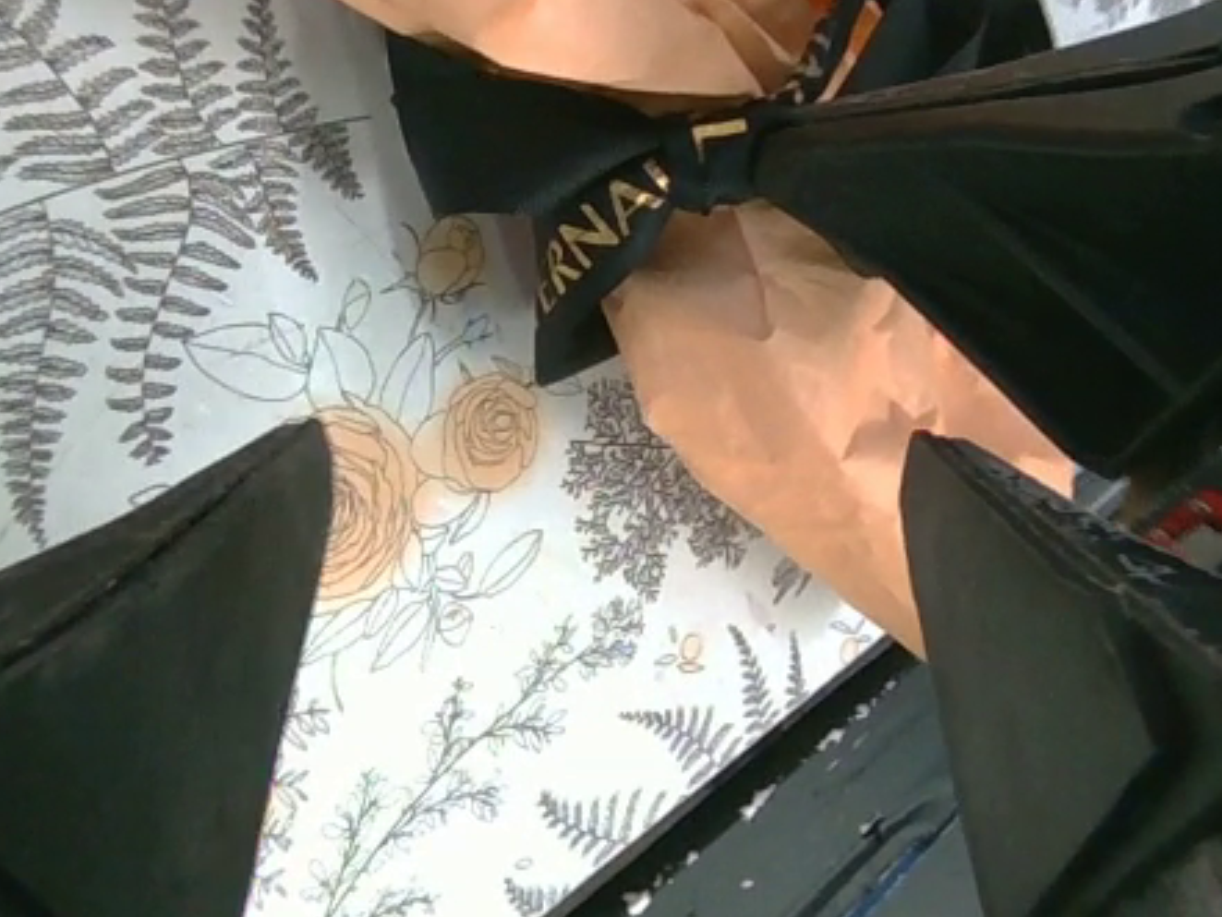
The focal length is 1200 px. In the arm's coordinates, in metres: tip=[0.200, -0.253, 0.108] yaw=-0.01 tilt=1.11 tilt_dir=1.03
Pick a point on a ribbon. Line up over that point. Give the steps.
Ribbon: at (547, 150)
Spot straight below the gripper: (236, 416)
Gap right in the image ≈ 0.030 m
Gap up in the image ≈ 0.046 m
Image right, in the arm's axes = (cos(yaw), sin(yaw)) = (cos(-0.01), sin(-0.01)) = (1.000, -0.010)
Image up, in the arm's axes = (-sin(yaw), cos(yaw)) = (0.010, 1.000)
Move = gap right * image right + gap up * image up = 0.030 * (1.000, -0.010) + 0.046 * (0.010, 1.000) = (0.030, 0.046) m
Goal = tip + move = (0.200, -0.253) + (0.030, 0.046) = (0.230, -0.207) m
Length of the move = sqrt(0.030^2 + 0.046^2) = 0.055 m
Lined up before the move (within 0.02 m)? 0.055 >= 0.02, so no
